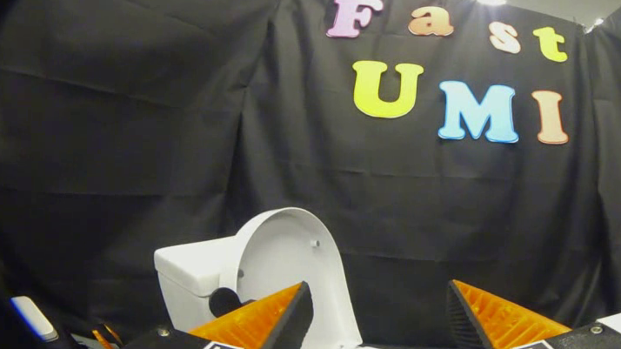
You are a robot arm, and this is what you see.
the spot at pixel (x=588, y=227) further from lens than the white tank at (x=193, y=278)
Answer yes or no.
Yes
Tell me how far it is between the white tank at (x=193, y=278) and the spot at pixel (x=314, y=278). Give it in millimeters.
About 324 millimeters.
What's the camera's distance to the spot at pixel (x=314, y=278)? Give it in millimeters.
Roughly 579 millimeters.
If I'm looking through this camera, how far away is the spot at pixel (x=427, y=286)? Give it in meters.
1.093 meters from the camera.
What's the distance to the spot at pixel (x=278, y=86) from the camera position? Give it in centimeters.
About 129.3 centimeters from the camera.
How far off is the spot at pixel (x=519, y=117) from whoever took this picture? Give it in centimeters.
About 96.9 centimeters.
